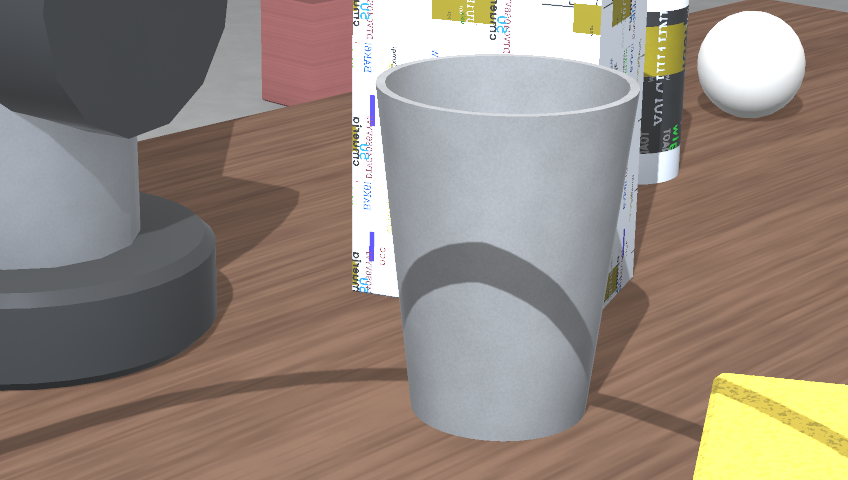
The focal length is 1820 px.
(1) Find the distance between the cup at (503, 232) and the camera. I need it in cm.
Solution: 55.1cm.
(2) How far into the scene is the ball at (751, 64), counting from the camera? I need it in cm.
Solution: 94.3cm.
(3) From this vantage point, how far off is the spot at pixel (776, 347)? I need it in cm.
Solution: 66.2cm.
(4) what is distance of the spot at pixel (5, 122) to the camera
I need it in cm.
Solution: 61.0cm.
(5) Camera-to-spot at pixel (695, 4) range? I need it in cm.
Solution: 443.9cm.
